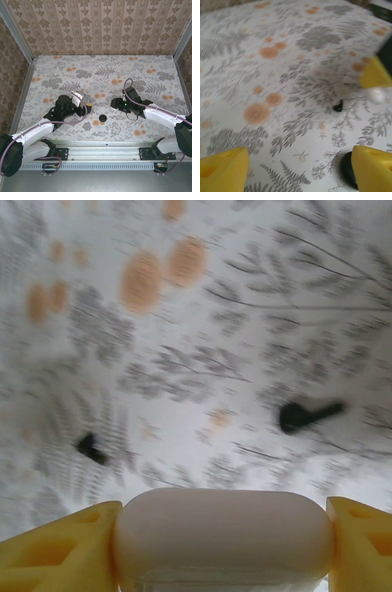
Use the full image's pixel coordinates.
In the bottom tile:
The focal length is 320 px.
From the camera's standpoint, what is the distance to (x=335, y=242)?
0.141 m

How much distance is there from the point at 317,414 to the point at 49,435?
25.6 cm

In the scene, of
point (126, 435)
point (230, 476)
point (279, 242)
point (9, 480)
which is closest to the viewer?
point (279, 242)

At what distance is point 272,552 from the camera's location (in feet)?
0.230

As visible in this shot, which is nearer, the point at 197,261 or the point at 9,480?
the point at 197,261

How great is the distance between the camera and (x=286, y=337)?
0.158 metres

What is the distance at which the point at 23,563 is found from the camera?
7.0cm

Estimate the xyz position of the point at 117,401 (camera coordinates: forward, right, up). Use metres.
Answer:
(0.243, -0.058, -0.005)

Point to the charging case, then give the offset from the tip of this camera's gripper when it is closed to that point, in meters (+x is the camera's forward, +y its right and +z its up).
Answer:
(224,536), offset (-0.022, -0.001, 0.004)

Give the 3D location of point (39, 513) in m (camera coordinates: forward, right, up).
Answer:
(0.329, -0.157, -0.118)

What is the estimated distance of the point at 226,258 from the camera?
0.584 ft

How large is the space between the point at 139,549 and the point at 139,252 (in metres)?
0.204

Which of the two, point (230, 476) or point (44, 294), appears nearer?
point (230, 476)

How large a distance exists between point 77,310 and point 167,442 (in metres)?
0.143

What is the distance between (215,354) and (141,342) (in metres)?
0.064

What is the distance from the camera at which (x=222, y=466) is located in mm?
186

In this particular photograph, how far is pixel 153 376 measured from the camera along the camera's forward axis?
0.219 metres

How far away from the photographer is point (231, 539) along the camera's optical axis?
71 mm
